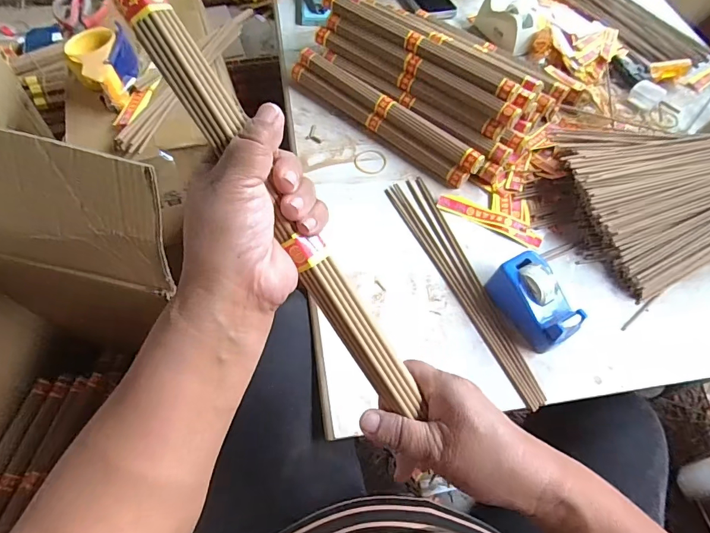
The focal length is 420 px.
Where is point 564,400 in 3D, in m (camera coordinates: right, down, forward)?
(0.216, 0.137, 0.431)

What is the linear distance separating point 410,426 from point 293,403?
20.2cm

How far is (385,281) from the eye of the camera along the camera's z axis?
0.49 meters

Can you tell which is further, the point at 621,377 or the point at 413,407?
the point at 621,377

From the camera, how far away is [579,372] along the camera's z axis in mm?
451

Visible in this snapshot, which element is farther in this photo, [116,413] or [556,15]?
[556,15]

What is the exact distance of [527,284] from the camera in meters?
0.44

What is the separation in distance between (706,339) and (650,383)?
4.18 inches

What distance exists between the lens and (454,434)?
247mm

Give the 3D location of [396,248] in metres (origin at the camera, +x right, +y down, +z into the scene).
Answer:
(0.051, -0.023, 0.518)

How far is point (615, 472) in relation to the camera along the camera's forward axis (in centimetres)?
43.9

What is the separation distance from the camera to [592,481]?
0.24 meters

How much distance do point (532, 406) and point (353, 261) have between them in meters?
0.25

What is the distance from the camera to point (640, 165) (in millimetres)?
532

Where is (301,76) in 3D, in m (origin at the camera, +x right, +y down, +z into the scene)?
(-0.082, -0.290, 0.639)

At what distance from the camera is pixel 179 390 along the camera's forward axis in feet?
0.72

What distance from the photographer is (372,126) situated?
1.963ft

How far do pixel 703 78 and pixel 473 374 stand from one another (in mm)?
711

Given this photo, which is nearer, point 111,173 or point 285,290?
point 285,290

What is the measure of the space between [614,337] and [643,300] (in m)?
0.06

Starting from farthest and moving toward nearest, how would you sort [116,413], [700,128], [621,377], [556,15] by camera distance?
[556,15], [700,128], [621,377], [116,413]

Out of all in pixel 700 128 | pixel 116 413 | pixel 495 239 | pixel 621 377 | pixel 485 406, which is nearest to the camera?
pixel 116 413

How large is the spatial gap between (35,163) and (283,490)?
399mm
